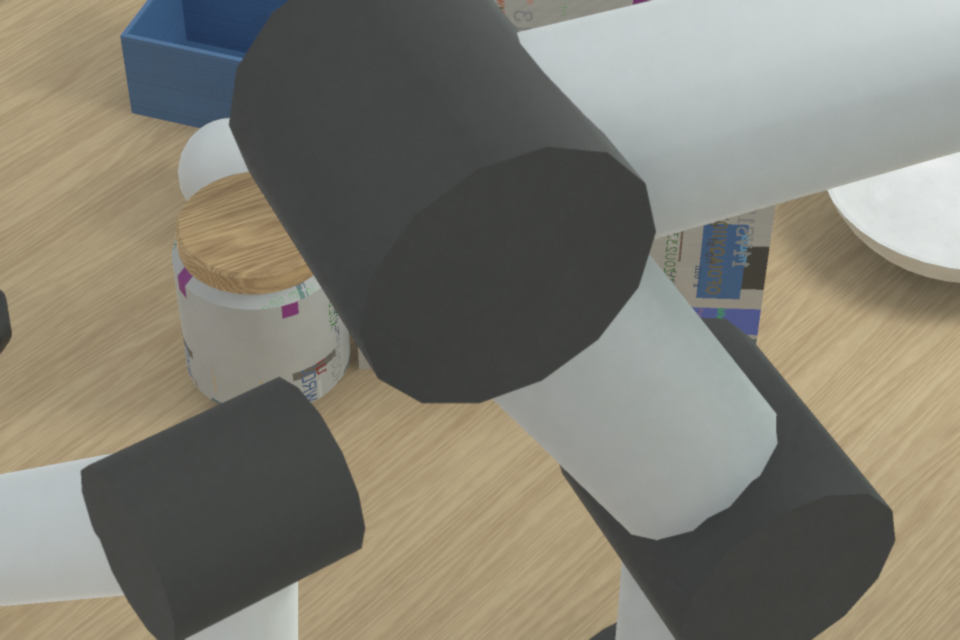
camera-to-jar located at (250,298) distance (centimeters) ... 100.8
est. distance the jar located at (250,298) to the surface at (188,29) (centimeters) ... 33.7
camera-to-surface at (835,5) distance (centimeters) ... 62.6
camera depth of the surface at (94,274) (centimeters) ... 114.5
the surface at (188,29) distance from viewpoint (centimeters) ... 128.9
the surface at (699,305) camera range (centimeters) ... 104.7
